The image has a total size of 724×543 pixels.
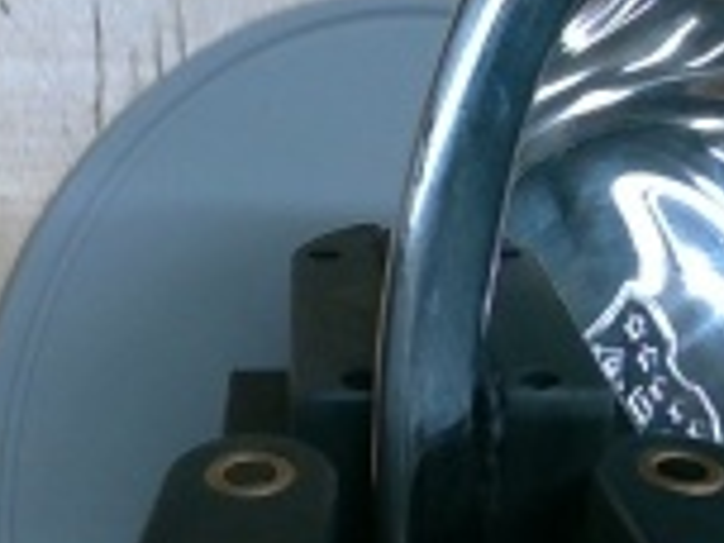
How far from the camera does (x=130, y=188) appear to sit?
13.9 cm

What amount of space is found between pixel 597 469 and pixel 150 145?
0.084m

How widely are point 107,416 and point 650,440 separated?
7.4 centimetres

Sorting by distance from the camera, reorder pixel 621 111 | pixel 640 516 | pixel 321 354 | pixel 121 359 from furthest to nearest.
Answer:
pixel 621 111
pixel 121 359
pixel 321 354
pixel 640 516

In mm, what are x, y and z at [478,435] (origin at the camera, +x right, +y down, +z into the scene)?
(9, 13, 84)

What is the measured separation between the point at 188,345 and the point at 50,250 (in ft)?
0.072

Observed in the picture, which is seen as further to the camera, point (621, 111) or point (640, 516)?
point (621, 111)

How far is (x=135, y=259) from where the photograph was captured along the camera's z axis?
0.137 m

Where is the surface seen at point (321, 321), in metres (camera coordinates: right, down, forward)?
(-0.004, 0.005, 0.099)

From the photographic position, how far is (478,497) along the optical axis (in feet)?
0.273

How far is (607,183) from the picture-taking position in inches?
6.21

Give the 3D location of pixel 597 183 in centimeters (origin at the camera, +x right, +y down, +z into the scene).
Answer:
(3.5, -1.3, 15.7)

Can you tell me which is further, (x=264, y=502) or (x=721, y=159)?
(x=721, y=159)

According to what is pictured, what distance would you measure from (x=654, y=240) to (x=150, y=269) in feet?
0.255

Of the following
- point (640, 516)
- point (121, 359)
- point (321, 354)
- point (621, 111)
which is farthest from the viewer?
point (621, 111)

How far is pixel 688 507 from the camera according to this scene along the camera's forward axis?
2.89 inches

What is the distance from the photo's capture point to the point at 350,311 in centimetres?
10.1

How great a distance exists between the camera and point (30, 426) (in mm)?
126

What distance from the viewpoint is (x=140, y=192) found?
140 millimetres

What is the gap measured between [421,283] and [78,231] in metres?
0.066

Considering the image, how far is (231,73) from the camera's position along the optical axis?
15.0 centimetres
